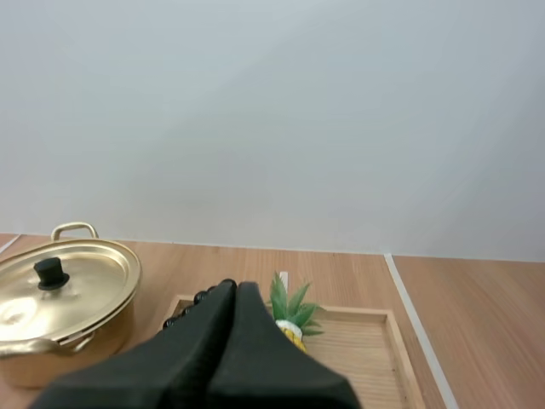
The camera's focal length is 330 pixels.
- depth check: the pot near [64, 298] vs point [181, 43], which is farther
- point [181, 43]
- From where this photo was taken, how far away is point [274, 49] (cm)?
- 40.4 centimetres
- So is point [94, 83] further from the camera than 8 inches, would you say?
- yes
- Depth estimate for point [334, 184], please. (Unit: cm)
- 48.3 centimetres
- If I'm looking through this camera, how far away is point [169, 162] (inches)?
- 19.0 inches
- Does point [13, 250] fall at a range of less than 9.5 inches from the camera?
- no
